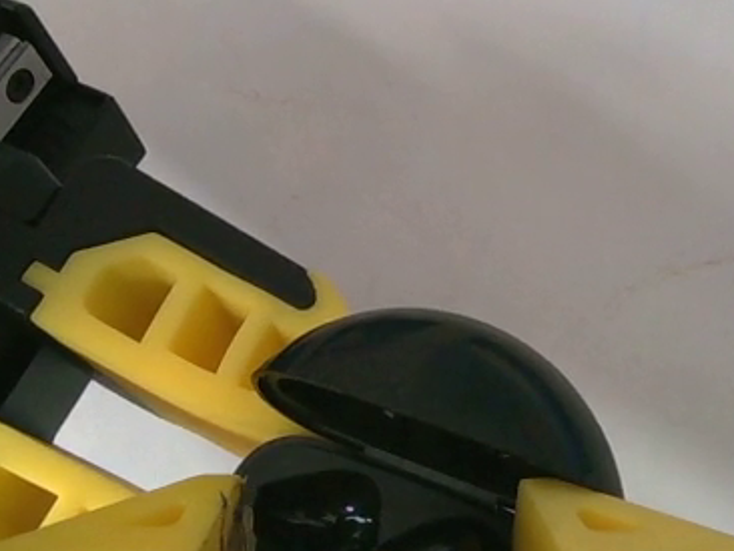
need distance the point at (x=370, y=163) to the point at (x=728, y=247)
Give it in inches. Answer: Around 4.6 in.
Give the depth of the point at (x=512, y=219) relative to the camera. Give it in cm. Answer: 23.9 cm from the camera.
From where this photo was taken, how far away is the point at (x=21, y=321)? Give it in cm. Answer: About 11.2 cm from the camera.
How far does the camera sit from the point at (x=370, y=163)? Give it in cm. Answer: Around 26.8 cm.
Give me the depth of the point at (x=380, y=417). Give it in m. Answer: Its depth is about 0.092 m.
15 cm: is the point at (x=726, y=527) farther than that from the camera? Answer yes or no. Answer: yes
